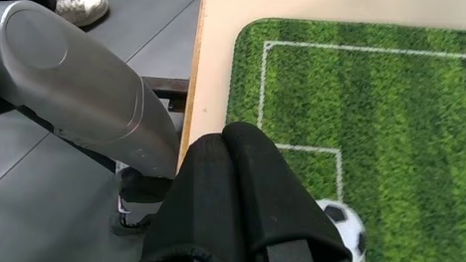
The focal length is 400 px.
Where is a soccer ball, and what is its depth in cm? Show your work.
Position in the image: (341, 214)
Endpoints: (333, 200), (363, 256)
Span in pixels = sqrt((363 - 333)**2 + (256 - 200)**2) = 64 px
Real span ~ 1.9 cm
Distance from the camera = focal length * real span / span in pixels = 400 * 1.9 / 64 = 11.9 cm
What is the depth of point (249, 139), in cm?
8.3
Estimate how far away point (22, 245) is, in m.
0.818
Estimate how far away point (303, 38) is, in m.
0.165
